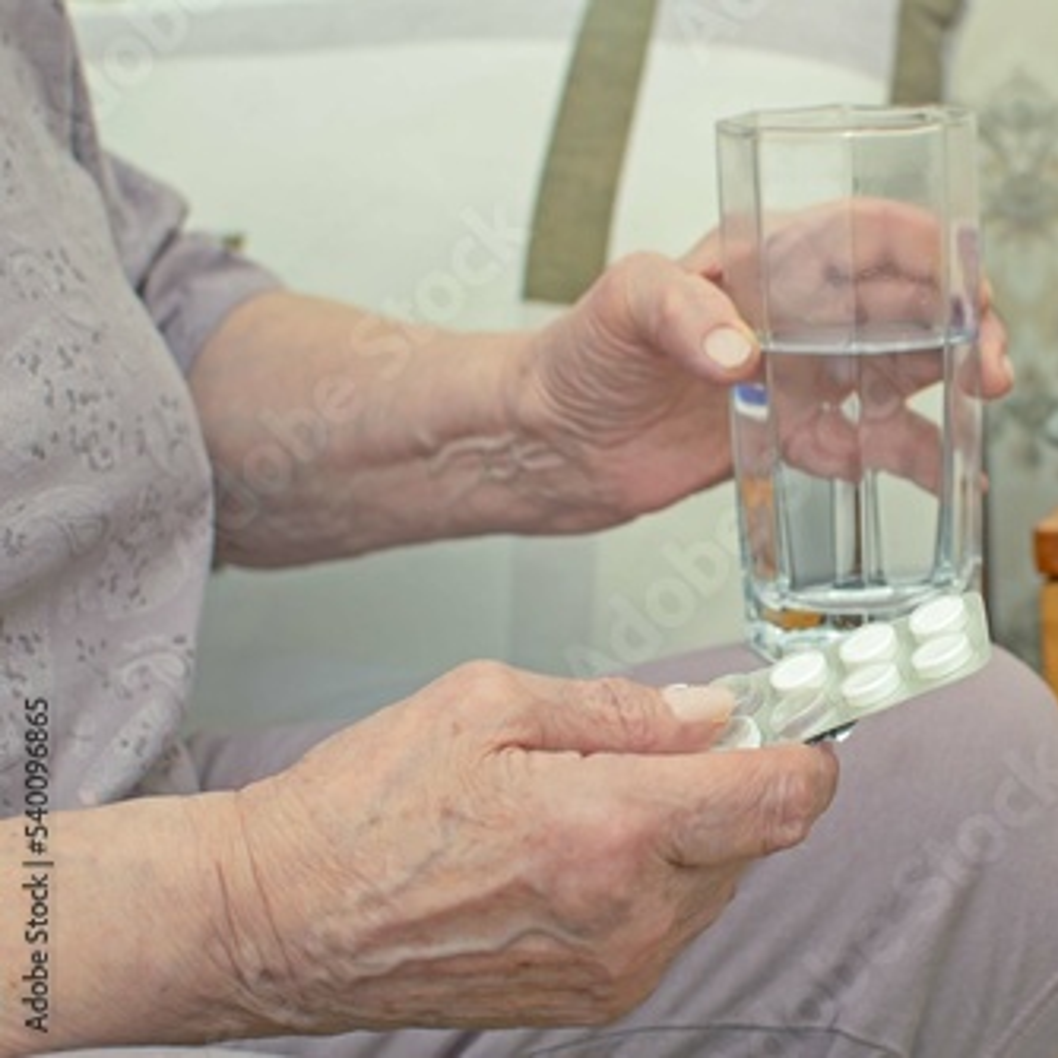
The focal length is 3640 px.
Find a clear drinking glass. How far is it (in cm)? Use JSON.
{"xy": [856, 362], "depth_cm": 98.2}
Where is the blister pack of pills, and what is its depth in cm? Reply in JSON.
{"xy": [856, 676], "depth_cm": 87.4}
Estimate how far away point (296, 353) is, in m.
1.156
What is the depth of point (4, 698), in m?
0.981
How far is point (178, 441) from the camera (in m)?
1.061
